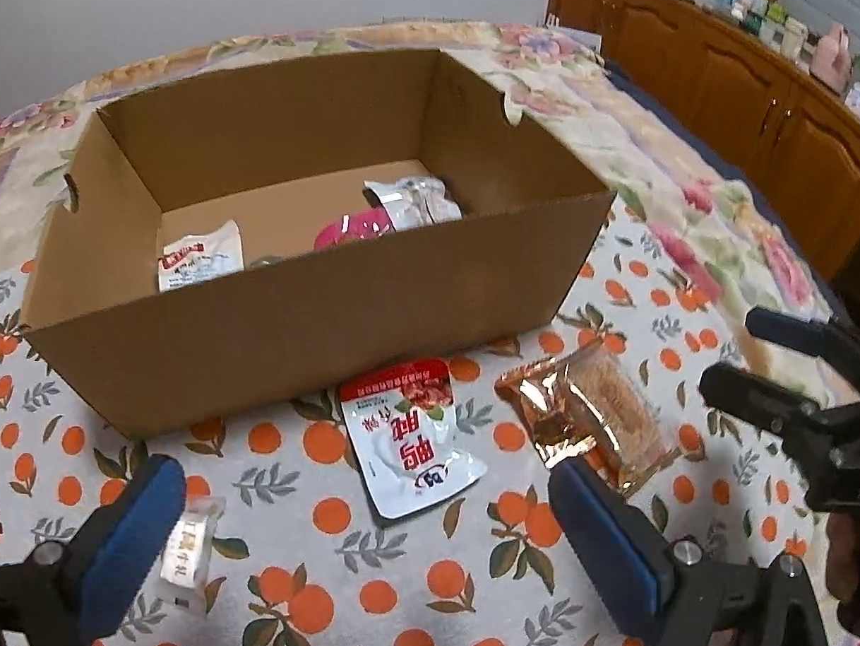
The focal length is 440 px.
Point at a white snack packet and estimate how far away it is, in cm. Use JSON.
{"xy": [399, 412], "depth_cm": 25.5}
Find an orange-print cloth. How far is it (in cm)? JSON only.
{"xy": [450, 642], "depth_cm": 18.3}
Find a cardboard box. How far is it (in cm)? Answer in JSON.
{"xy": [273, 147], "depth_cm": 36.3}
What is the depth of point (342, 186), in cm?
39.3
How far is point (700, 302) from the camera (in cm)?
32.4
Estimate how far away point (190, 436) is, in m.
0.25
